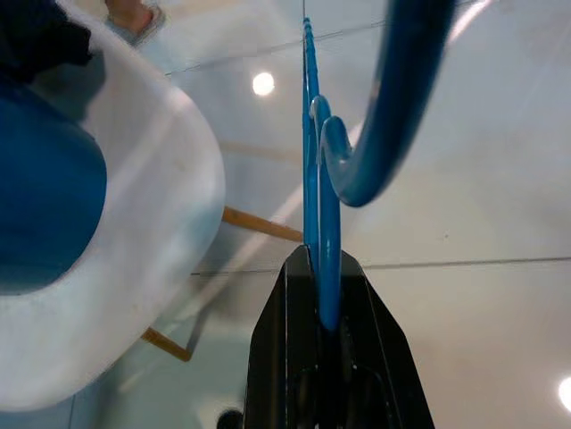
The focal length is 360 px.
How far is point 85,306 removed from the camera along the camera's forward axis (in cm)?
43.2

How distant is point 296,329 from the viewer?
0.07 metres

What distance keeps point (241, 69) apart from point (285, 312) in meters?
0.97

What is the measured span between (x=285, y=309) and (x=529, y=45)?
3.194 feet

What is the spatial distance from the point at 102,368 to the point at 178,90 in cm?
33.8

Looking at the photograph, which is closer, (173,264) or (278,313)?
(278,313)

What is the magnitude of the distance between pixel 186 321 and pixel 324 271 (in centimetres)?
82.7

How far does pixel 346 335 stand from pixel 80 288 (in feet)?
1.52

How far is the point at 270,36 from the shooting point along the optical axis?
3.109ft

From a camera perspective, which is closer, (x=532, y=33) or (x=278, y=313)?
(x=278, y=313)

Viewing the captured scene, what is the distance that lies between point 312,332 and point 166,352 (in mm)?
868

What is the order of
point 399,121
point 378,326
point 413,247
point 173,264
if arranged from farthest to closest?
point 413,247 → point 173,264 → point 378,326 → point 399,121

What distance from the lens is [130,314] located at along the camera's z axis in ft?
1.35

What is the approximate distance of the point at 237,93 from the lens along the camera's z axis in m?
0.93

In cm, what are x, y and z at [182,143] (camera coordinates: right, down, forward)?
(-12.7, -8.1, 43.4)

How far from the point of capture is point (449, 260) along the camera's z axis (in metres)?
0.67

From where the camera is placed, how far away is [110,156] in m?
0.47

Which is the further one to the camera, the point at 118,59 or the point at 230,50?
the point at 230,50

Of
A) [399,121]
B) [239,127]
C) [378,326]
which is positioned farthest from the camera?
[239,127]

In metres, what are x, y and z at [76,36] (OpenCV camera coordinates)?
(-0.222, -0.183, 0.377)

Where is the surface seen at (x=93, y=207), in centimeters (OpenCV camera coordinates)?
(-24.3, -0.4, 44.9)

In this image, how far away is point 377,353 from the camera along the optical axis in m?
0.07

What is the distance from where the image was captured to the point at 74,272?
1.480 feet
